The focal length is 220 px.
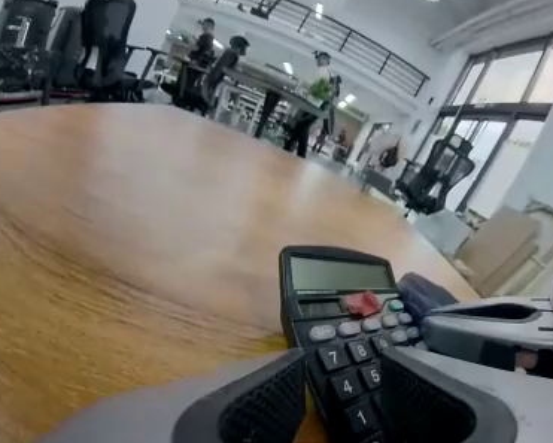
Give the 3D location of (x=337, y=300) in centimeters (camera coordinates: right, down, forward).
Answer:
(4.0, 5.5, 14.5)

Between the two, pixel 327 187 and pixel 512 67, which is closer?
pixel 327 187

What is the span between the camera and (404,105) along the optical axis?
5.199 meters

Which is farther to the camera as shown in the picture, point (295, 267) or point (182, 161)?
point (182, 161)

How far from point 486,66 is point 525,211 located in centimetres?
415.1

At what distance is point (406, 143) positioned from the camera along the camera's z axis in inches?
195.74

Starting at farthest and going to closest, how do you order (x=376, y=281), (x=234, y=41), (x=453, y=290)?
(x=234, y=41) > (x=453, y=290) > (x=376, y=281)

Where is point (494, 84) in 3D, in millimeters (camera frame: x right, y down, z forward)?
(4104, -2989, 2816)

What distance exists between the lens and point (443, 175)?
1787 millimetres

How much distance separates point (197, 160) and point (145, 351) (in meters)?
0.353

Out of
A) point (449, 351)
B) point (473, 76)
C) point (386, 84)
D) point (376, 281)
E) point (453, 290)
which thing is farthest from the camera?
point (386, 84)

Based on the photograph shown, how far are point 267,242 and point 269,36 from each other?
22.960 ft

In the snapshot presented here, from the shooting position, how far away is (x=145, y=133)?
0.438 m

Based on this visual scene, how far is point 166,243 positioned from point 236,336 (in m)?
0.100

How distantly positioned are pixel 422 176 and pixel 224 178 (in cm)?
214.6

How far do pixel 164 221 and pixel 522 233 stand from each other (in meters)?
2.825

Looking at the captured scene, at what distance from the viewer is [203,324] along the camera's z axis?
0.446 feet

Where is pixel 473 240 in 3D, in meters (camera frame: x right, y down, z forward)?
(2.349, 0.205, 2.046)

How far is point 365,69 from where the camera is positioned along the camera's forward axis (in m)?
5.149

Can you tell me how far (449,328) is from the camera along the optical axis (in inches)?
4.38

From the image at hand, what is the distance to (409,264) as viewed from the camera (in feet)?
1.095

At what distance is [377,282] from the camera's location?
0.164 metres

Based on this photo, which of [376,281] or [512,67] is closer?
[376,281]
